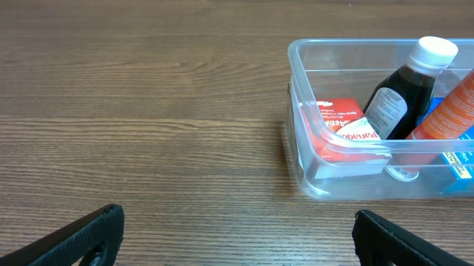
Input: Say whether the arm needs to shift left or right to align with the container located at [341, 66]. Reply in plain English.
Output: Measured against the claw, the container located at [341, 66] lies right.
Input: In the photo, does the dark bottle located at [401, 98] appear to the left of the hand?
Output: no
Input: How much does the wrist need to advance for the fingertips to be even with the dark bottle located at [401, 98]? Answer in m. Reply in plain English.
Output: The approach-axis offset between the TCP and the dark bottle located at [401, 98] is 0.148 m.
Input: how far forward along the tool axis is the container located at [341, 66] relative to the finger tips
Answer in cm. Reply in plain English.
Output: Along the gripper's pointing direction, the container located at [341, 66] lies ahead of the fingertips by 19.0 cm.
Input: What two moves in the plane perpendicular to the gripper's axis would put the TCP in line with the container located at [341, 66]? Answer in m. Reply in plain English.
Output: The alignment correction needed for the container located at [341, 66] in the gripper's own frame is 0.110 m to the right and 0.024 m up.
